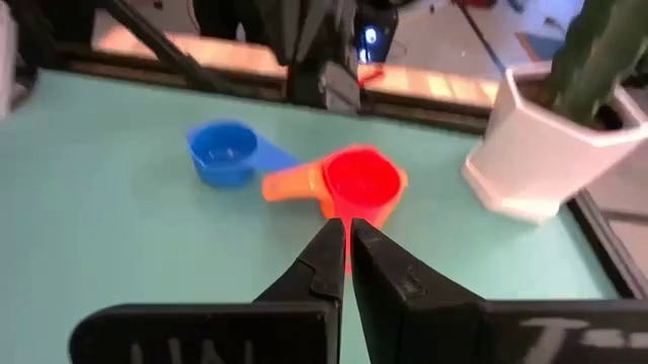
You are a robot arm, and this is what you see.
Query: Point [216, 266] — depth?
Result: 0.311m
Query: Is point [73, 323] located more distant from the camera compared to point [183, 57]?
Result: no
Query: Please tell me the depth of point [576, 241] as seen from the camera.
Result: 0.385m
